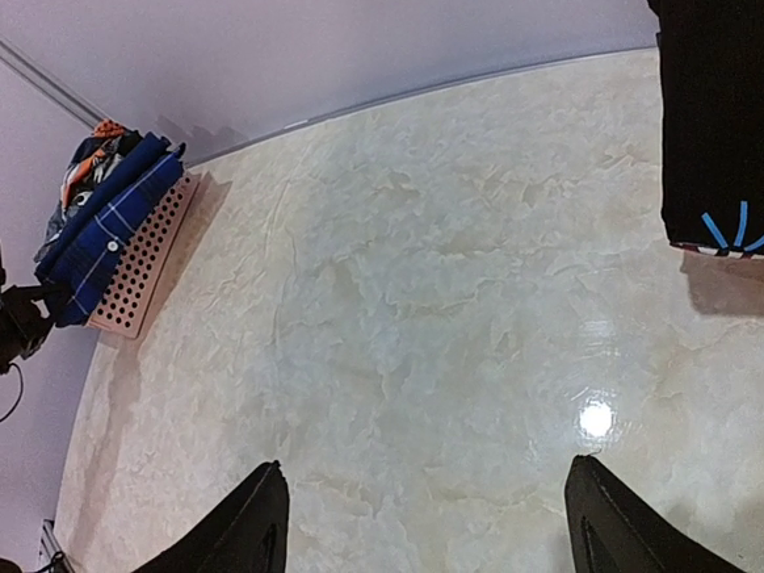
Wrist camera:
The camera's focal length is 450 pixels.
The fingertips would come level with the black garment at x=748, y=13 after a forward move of 0.153 metres.
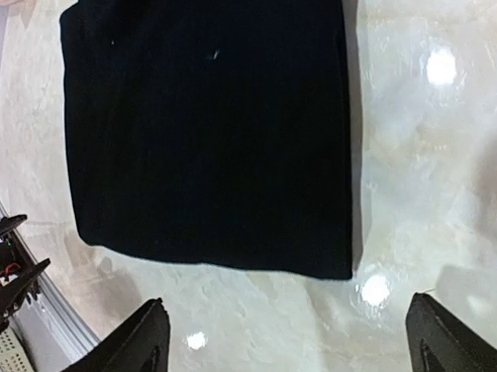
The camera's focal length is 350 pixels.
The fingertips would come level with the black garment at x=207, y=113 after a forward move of 0.100 metres.
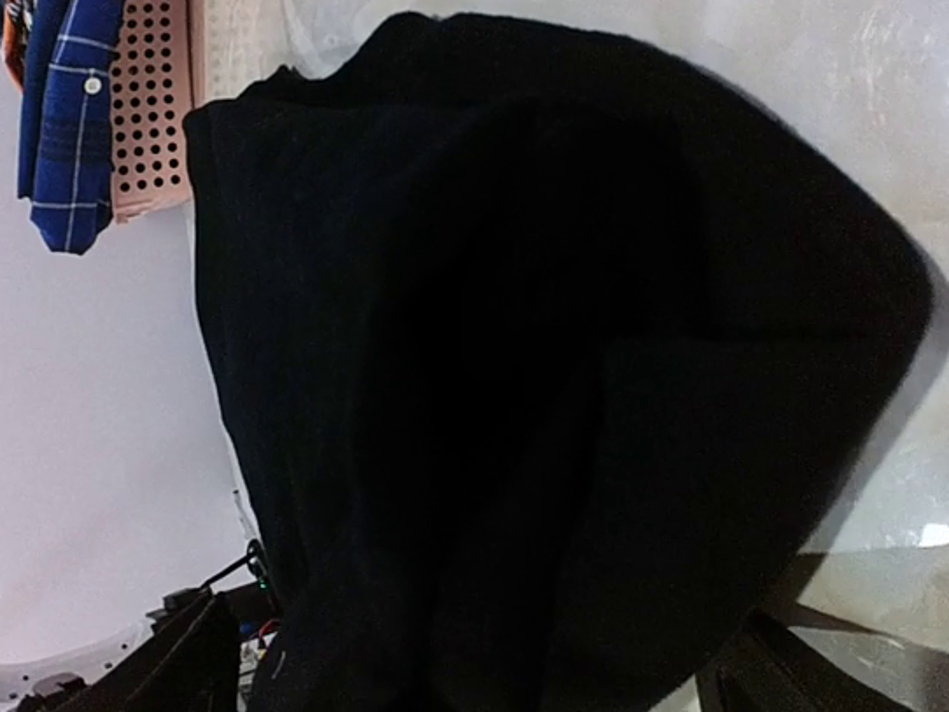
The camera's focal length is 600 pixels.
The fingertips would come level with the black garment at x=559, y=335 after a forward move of 0.017 metres.
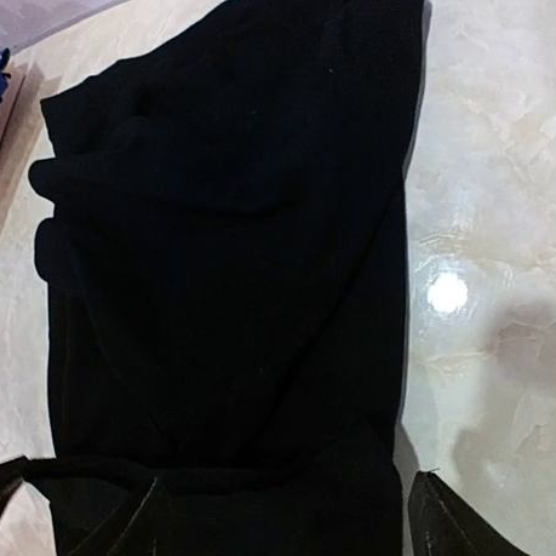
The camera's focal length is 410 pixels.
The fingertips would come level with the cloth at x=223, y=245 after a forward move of 0.117 metres.
